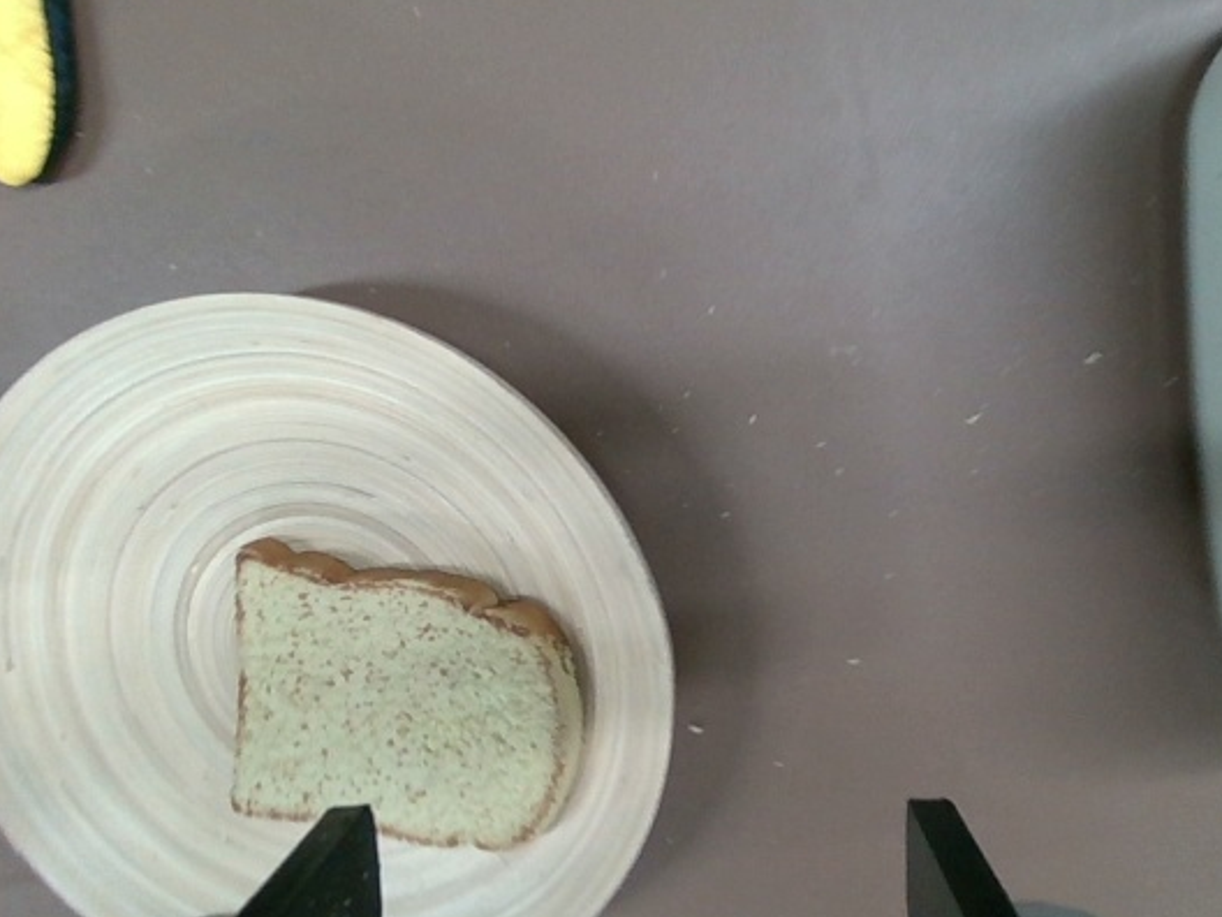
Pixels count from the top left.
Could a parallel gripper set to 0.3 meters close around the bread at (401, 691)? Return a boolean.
True
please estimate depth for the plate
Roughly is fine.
The camera sees the plate at a depth of 0.34 meters.
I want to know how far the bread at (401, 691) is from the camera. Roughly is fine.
From the viewpoint of this photo, the bread at (401, 691) is 0.35 meters away.
